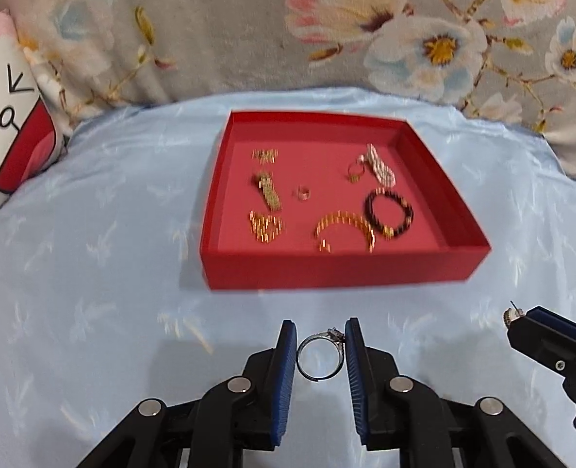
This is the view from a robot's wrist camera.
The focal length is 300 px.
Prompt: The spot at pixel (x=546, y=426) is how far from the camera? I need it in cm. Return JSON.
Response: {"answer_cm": 13.7}

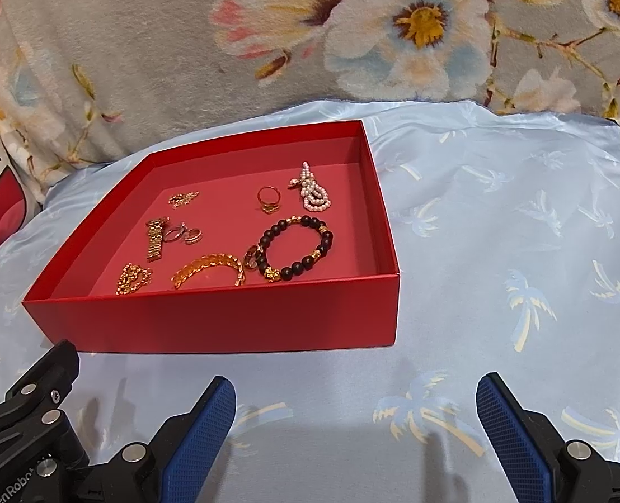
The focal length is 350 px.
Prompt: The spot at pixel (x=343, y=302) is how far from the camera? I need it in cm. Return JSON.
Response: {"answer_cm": 15.4}

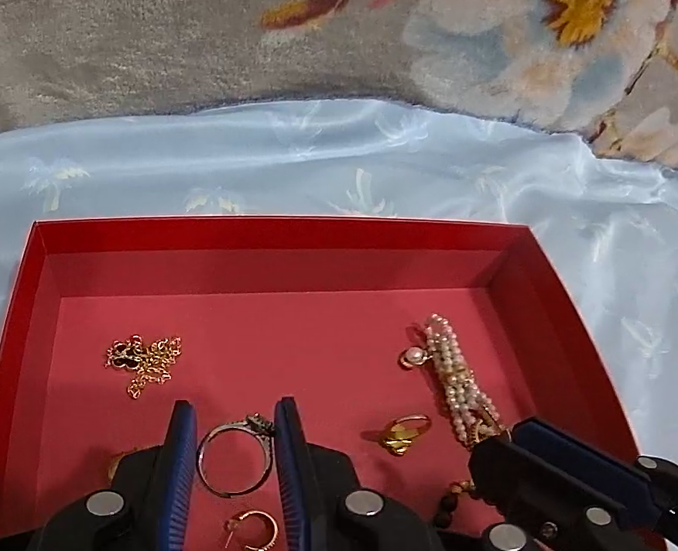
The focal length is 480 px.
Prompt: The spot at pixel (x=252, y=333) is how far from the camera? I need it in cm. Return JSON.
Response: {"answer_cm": 21.3}

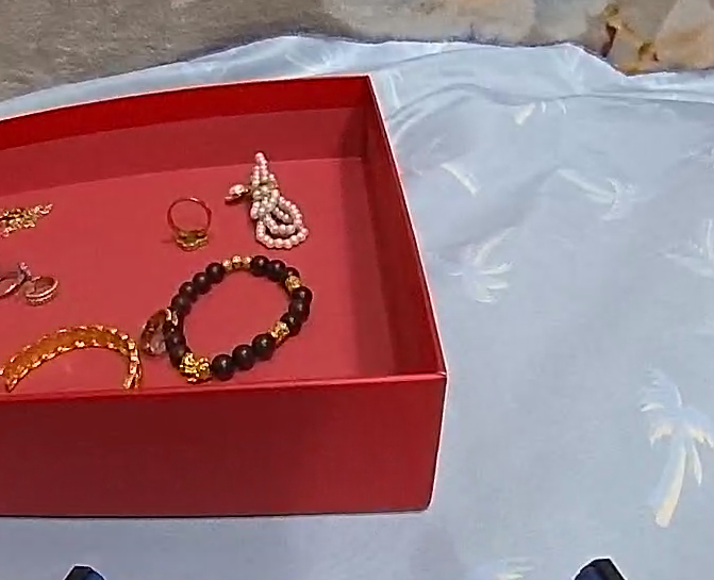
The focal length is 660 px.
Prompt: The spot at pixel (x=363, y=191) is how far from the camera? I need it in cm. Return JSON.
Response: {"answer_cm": 33.0}

